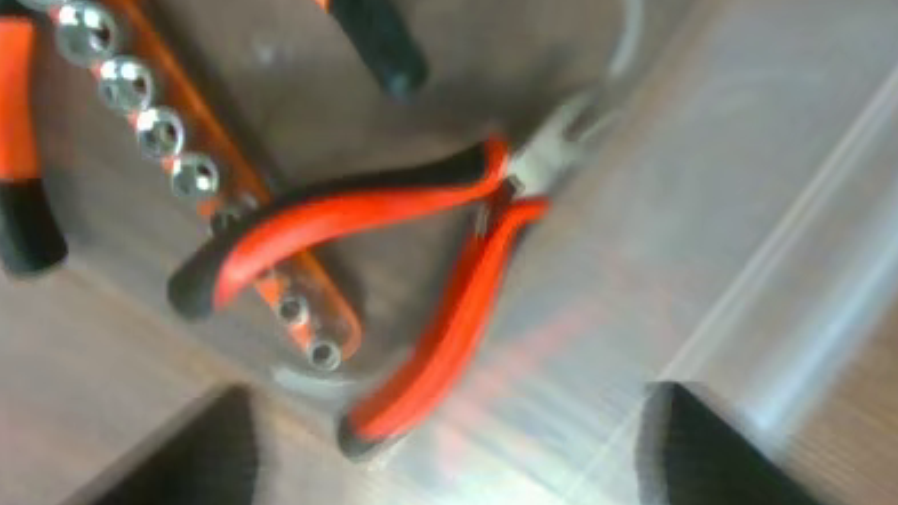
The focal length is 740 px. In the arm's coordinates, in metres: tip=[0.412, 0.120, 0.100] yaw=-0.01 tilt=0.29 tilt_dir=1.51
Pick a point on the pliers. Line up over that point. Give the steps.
Pliers: at (485, 177)
Where the gripper would land: (441, 225)
Error right in the picture ≈ 0.011 m
Error up in the picture ≈ 0.017 m
Picture right, in the arm's axes = (cos(yaw), sin(yaw)) = (cos(-0.01), sin(-0.01)) = (1.000, -0.010)
Picture up, in the arm's axes = (-sin(yaw), cos(yaw)) = (0.010, 1.000)
Move = error right × picture right + error up × picture up = 0.011 × (1.000, -0.010) + 0.017 × (0.010, 1.000) = (0.011, 0.017) m
Goal = tip + move = (0.412, 0.120) + (0.011, 0.017) = (0.423, 0.137) m
Length of the move = √(0.011² + 0.017²) = 0.02025 m
Lined up before the move (within 0.02 m)? 0.02025 ≥ 0.02, so no
